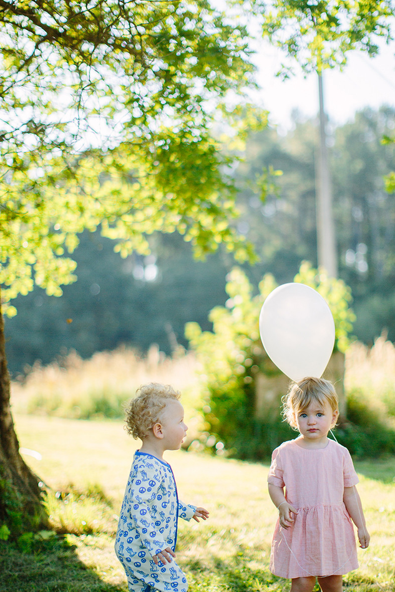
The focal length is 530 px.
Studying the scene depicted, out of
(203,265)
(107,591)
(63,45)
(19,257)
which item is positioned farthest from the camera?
(203,265)

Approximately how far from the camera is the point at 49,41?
3.30m

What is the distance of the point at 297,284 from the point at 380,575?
5.45 ft

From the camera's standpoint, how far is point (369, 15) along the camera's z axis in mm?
3077

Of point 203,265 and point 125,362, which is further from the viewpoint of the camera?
point 203,265

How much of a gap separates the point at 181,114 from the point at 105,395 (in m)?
7.57

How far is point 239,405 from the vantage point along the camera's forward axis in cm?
671

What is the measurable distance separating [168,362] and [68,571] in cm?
764

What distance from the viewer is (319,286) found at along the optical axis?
7.15 meters

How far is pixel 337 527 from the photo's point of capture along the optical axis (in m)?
2.21

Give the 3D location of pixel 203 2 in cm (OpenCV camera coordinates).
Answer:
(4, -181, 330)

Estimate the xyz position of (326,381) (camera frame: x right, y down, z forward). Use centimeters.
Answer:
(59, 39, 239)

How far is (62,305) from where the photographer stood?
1189 inches

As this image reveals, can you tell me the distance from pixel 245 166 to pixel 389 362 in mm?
25059

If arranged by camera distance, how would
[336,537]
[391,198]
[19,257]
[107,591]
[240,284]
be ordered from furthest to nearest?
[391,198] → [240,284] → [19,257] → [107,591] → [336,537]

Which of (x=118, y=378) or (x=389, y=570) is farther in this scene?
(x=118, y=378)

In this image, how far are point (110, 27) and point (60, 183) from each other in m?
2.13

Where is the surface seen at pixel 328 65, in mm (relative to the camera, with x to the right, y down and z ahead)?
(832, -1464, 3364)

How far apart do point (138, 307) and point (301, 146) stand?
1306 cm

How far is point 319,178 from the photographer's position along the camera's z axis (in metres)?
11.4

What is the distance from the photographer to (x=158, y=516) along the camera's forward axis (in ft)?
7.15

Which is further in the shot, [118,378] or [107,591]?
[118,378]

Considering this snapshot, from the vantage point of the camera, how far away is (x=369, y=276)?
83.5ft
